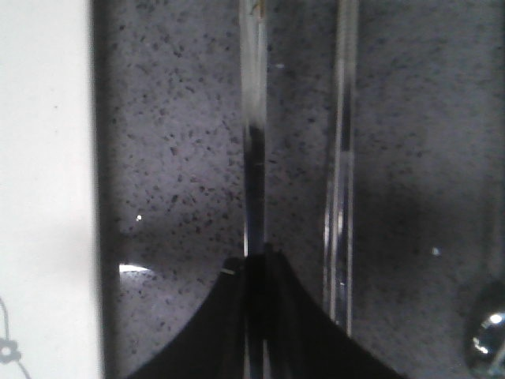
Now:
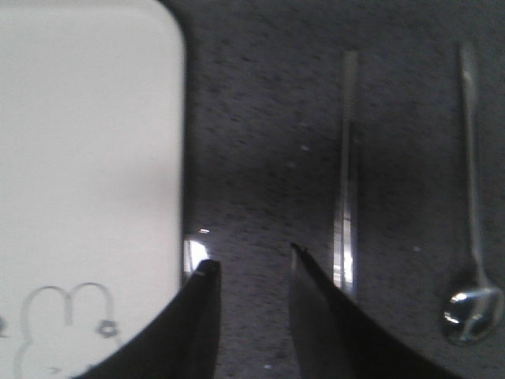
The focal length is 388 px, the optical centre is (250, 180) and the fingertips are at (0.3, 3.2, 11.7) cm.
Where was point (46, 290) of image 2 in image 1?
out of view
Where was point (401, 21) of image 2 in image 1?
out of view
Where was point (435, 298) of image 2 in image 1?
[458, 319]
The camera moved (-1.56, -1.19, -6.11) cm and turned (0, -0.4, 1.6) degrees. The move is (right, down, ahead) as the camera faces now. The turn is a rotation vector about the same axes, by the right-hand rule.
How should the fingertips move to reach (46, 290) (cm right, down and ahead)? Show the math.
Same point in image 1: out of view, so can't triangulate
Depth ~ 21.5 cm
Right of the camera = (x - centre x) * depth / focal length = (46 - 250) * 21.5 / 388 = -11.3 cm
Down from the camera = (y - centre y) * depth / focal length = (290 - 180) * 21.5 / 388 = 6.1 cm
Offset = (right, down, depth) - fingertips = (-11.3, 6.1, 21.5) - (0.3, 3.2, 11.7) = (-11.6, 2.9, 9.8) cm
If I closed now, would that point be between the fingertips? no
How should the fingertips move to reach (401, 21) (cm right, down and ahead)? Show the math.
Same point in image 1: out of view, so can't triangulate
Depth ~ 22.2 cm
Right of the camera = (x - centre x) * depth / focal length = (401 - 250) * 22.2 / 388 = 8.6 cm
Down from the camera = (y - centre y) * depth / focal length = (21 - 180) * 22.2 / 388 = -9.1 cm
Offset = (right, down, depth) - fingertips = (8.6, -9.1, 22.2) - (0.3, 3.2, 11.7) = (8.3, -12.3, 10.5) cm
If I closed now, would that point be between the fingertips? no
